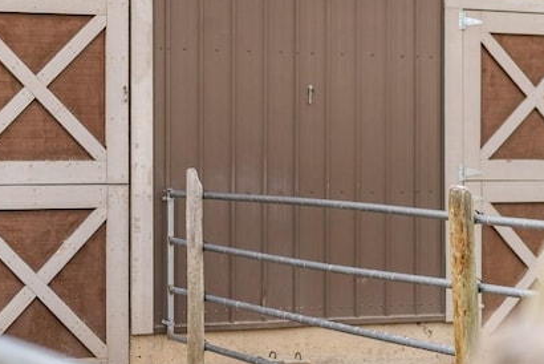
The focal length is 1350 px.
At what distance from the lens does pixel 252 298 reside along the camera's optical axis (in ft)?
26.4

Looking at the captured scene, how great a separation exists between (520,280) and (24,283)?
3.19m

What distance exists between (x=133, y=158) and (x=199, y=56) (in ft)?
2.39

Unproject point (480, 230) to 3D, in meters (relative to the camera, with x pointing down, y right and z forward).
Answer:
(0.31, 1.32, 8.57)

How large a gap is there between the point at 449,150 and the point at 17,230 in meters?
2.77

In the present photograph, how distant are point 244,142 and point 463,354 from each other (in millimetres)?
3113

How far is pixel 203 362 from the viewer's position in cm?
759

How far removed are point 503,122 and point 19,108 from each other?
3.13 metres

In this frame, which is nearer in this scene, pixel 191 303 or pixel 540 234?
pixel 191 303

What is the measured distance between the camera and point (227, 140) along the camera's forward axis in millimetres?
7981

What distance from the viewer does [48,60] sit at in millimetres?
7549

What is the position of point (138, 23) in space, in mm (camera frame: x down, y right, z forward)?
(-915, -770, 7754)

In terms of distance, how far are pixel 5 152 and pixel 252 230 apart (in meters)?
1.55

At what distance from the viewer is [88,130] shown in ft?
25.2

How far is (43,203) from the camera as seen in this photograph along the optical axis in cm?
755

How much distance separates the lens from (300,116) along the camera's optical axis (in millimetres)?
8157

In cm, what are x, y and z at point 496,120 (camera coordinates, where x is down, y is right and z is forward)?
(-40, 144, 867)

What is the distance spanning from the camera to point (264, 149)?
8.06 meters

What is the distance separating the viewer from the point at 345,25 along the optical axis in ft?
27.2
